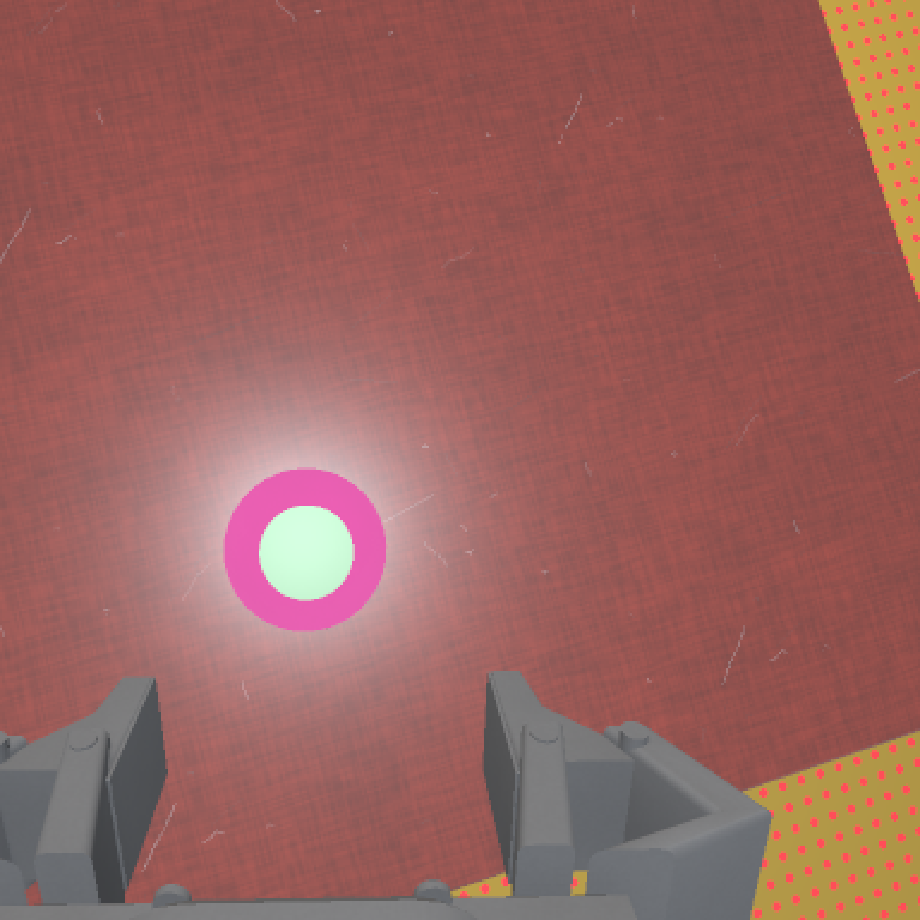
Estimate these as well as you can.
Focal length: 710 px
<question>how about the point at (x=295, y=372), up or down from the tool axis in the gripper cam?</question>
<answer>up</answer>
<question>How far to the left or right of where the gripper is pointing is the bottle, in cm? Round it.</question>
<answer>1 left</answer>
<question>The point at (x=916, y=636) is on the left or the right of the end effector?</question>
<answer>right</answer>
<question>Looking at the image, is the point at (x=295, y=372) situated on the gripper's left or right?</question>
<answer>left</answer>
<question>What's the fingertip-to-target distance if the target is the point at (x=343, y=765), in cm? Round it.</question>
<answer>23</answer>
